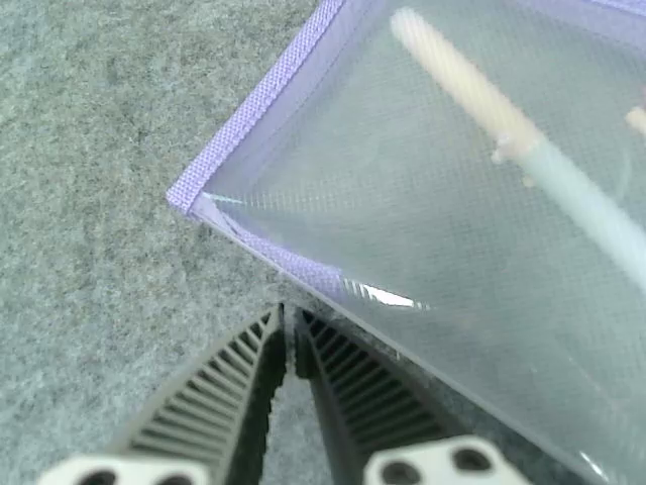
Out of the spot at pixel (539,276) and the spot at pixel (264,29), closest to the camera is the spot at pixel (539,276).
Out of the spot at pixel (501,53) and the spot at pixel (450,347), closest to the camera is the spot at pixel (450,347).
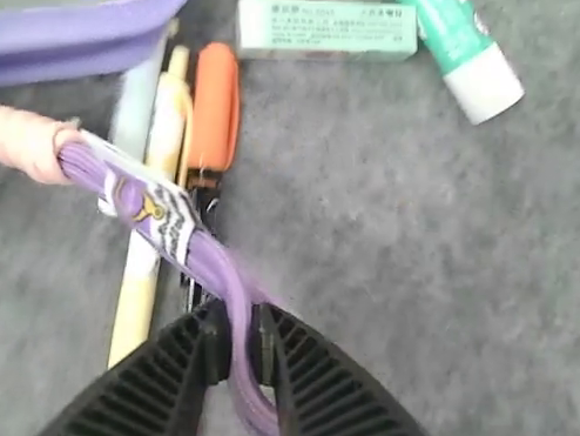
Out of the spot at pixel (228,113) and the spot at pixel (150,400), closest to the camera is the spot at pixel (150,400).
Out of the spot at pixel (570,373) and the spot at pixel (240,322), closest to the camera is the spot at pixel (240,322).
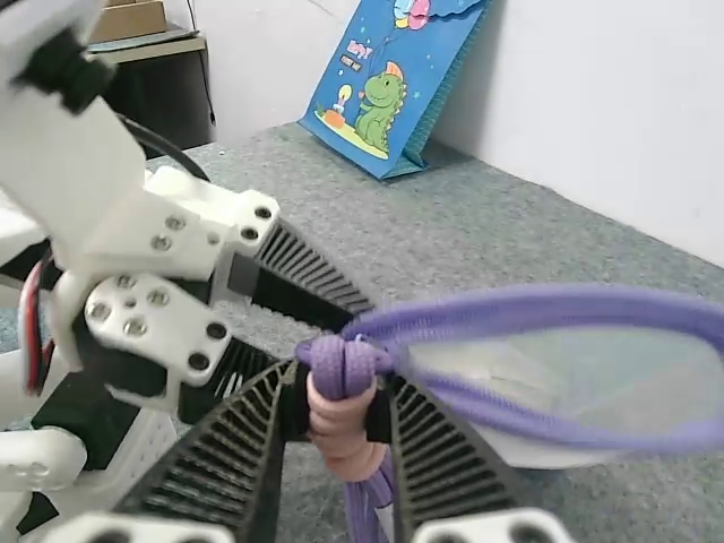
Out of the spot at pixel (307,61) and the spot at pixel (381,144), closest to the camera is the spot at pixel (381,144).
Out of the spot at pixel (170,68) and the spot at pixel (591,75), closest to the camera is the spot at pixel (591,75).
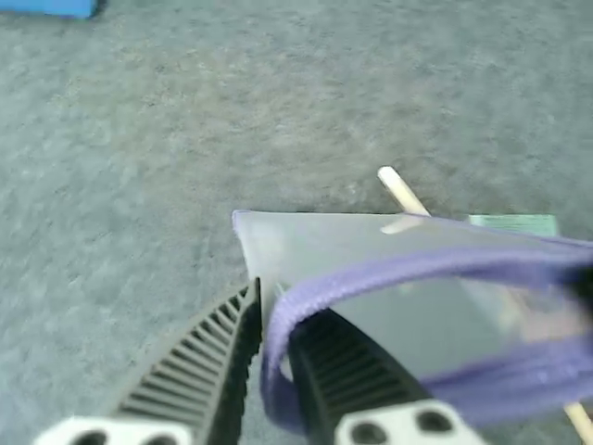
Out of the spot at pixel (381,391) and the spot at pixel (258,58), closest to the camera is the spot at pixel (381,391).
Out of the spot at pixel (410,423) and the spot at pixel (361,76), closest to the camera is the spot at pixel (410,423).
